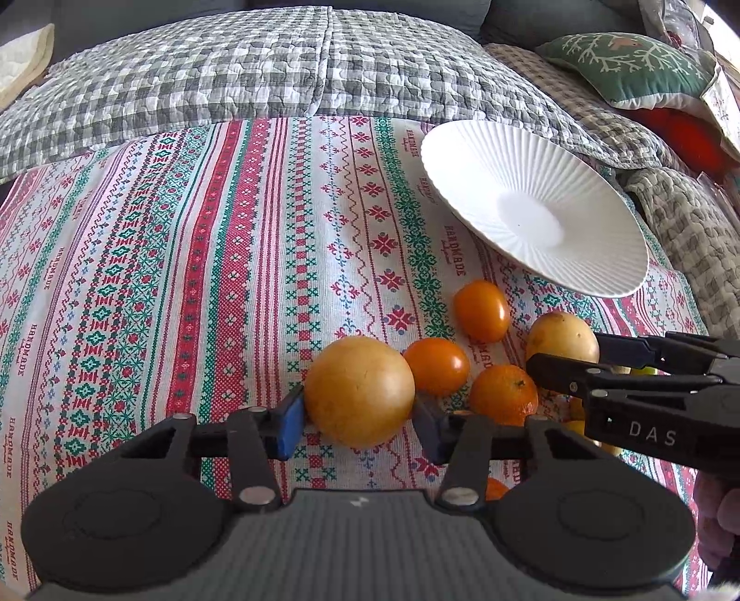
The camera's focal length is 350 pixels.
Prompt: is the smooth yellow fruit at pixel column 358, row 387 down or up from the patterned cloth at pixel column 186, row 270 in the frame
Response: down

Prompt: With respect to the white ribbed plate at pixel column 517, row 188, where is the smooth yellow fruit at pixel column 358, row 387 in depth from the camera: farther or closer?
Response: closer

Prompt: The smooth yellow fruit at pixel column 358, row 387 is fixed in place. Closer to the camera or farther from it: which way does the patterned cloth at pixel column 186, row 270 have to go to reach it?
Response: closer

Prompt: Image question: is the smooth yellow fruit at pixel column 358, row 387 up or down from the white ribbed plate at pixel column 517, row 188?
Response: down

Prompt: Is the width of the smooth yellow fruit at pixel column 358, row 387 larger than 7 cm? Reply YES or NO.
Response: NO

Prompt: Relative position in the image: is the smooth yellow fruit at pixel column 358, row 387 right or left of the patterned cloth at pixel column 186, row 270?
Response: right

Prompt: Given that the white ribbed plate at pixel column 517, row 188 won't move, must the patterned cloth at pixel column 186, row 270 go left or right to reach it?
Response: right

